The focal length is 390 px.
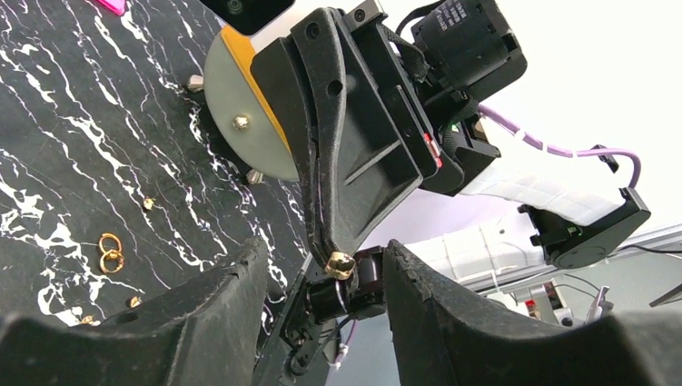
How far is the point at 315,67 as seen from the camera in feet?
0.621

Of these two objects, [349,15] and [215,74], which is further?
[215,74]

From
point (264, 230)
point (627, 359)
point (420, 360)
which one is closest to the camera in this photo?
point (627, 359)

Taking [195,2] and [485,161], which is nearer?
[485,161]

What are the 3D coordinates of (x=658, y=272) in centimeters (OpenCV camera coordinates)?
(60.1, 15.1, 75.0)

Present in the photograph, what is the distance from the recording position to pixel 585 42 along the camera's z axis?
651 millimetres

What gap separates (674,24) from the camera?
24.35 inches

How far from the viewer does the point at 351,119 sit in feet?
0.646

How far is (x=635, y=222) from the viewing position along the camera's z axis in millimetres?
411

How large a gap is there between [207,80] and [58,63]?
6.82 inches

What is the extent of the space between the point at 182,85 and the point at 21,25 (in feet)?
0.653

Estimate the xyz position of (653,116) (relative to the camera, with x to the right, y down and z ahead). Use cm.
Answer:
(53.5, -13.1, 68.2)

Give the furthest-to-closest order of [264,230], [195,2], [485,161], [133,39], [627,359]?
1. [195,2]
2. [264,230]
3. [133,39]
4. [485,161]
5. [627,359]

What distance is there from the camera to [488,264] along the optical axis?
0.791 metres

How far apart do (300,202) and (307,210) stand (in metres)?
0.562

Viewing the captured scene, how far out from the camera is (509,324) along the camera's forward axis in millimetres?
66

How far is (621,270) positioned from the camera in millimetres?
776

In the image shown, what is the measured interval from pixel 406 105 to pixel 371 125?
20 millimetres

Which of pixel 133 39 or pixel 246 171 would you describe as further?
pixel 246 171

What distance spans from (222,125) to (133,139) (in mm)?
136

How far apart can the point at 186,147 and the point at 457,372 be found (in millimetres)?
491

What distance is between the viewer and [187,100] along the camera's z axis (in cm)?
53.4

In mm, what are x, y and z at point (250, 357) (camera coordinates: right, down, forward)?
(-26, 47, 112)
